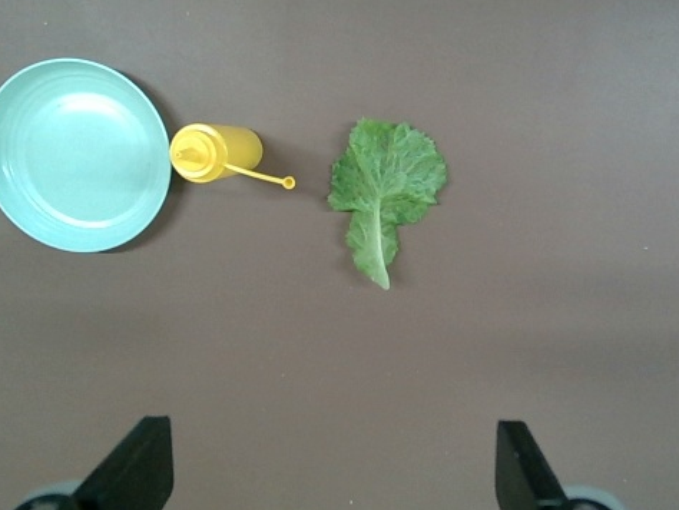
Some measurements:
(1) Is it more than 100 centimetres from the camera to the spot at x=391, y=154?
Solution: No
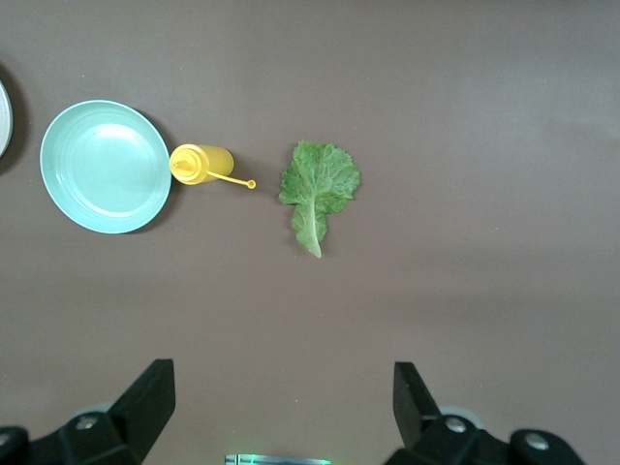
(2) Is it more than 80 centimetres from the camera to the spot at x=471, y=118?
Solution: No
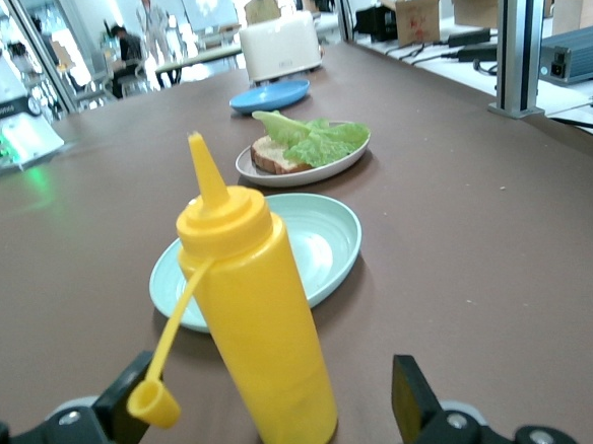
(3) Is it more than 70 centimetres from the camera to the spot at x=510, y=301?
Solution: No
